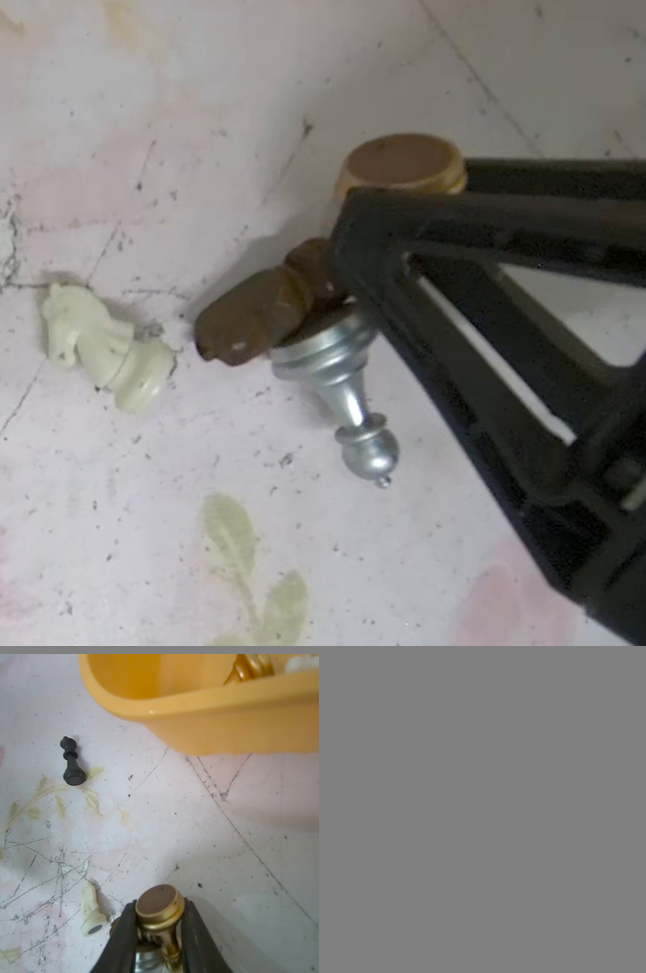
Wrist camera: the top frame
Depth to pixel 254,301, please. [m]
0.181 m
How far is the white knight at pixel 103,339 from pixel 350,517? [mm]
93 mm
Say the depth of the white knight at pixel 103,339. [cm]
16.4 cm
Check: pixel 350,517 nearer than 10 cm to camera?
nope
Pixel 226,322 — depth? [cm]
18.1 cm
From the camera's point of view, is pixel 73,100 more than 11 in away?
nope
